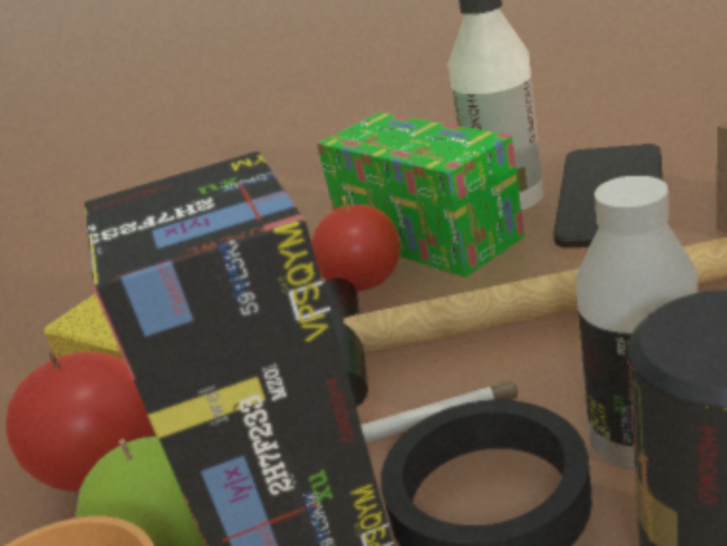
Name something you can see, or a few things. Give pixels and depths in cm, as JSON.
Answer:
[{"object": "bottle", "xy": [495, 83], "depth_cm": 62.7}, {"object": "box", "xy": [254, 409], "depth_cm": 28.7}]

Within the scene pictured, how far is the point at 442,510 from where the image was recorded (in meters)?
0.415

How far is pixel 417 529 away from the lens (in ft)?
1.229

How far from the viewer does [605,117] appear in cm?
80.3

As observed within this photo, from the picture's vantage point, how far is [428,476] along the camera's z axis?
0.438 m

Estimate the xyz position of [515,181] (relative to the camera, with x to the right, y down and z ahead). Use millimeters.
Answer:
(105, -64, 612)

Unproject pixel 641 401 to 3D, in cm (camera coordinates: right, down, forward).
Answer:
(9.4, 4.3, 29.1)

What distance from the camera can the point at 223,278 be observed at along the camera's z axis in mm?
266

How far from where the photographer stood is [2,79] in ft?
4.667

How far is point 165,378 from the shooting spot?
0.273 meters

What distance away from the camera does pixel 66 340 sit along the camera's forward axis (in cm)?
56.5
